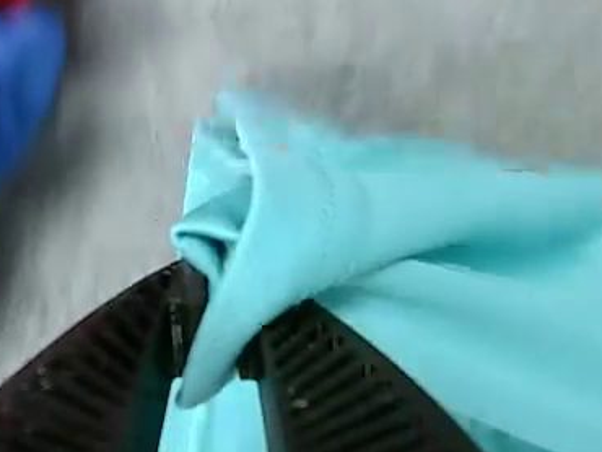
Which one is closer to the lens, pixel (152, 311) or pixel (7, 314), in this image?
pixel (152, 311)
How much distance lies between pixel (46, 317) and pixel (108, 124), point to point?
about 6.7 centimetres
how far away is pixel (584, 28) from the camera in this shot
about 24.8 centimetres
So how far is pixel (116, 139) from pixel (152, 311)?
about 13.5 centimetres
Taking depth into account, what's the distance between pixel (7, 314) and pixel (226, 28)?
about 11.9 centimetres
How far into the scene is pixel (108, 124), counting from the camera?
about 23.8 centimetres
